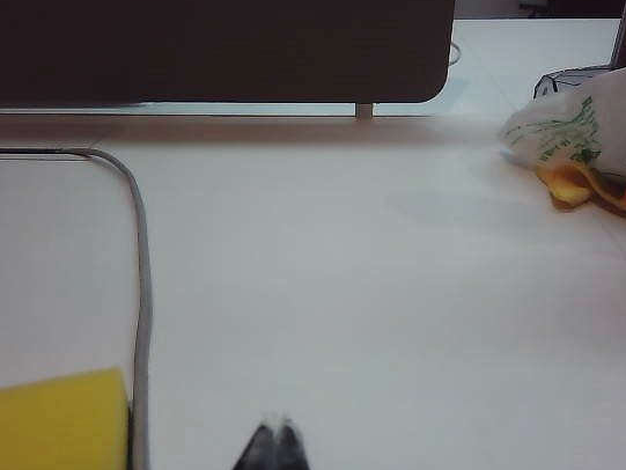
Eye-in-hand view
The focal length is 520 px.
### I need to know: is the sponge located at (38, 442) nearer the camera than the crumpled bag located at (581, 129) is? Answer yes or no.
yes

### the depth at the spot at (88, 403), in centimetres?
The camera is 25.5 centimetres from the spot at (88, 403).

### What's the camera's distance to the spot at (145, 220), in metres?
Its depth is about 0.474 metres.

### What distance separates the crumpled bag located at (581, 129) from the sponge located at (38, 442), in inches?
I'd say 17.9 inches.

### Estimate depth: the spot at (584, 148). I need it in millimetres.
Estimated at 458 millimetres.

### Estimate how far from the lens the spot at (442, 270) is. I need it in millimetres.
Roughly 387 millimetres from the viewpoint.

